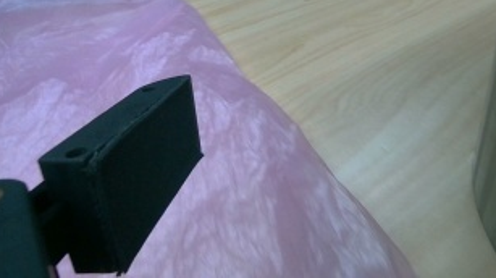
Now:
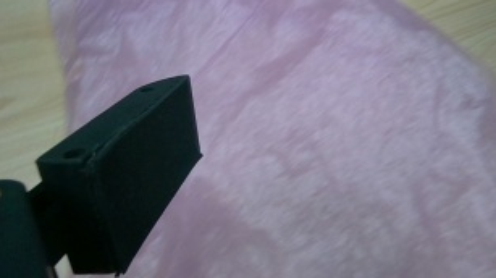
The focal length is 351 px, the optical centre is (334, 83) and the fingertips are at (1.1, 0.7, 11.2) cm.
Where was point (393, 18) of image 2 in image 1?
[215, 92]
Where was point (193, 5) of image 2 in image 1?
[11, 115]
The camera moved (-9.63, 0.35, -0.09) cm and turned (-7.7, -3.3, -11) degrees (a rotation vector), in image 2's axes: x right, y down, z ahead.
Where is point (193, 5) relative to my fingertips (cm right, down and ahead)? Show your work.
Match in image 1: (11, 115)
Lens distortion: small
Without the rotation = (11, 115) rotated by (7.7, 3.3, 11) degrees = (48, 10)
Shift in x = 48 − 193 = -145 px
Pixels from centre = 48 − 334 = -286 px
Depth = (focal length × move right − pixels from centre × move ahead) ÷ shift = (351 × (-9.63) − (-286) × (-0.09)) ÷ (-145) = (-3380.13 − 25.74) ÷ (-145) = -3405.87 ÷ (-145) = 23.5 cm
Right of the camera = (x − centre x) × depth ÷ focal length = (193 − 334) × 23.5 ÷ 351 = -9.4 cm
Down from the camera = (y − centre y) × depth ÷ focal length = (5 − 83) × 23.5 ÷ 351 = -5.2 cm
Offset = (right, down, depth) − fingertips = (-9.4, -5.2, 23.5) − (1.1, 0.7, 11.2) = (-10.5, -5.9, 12.3) cm
Would closing now pinch that exact spot? no
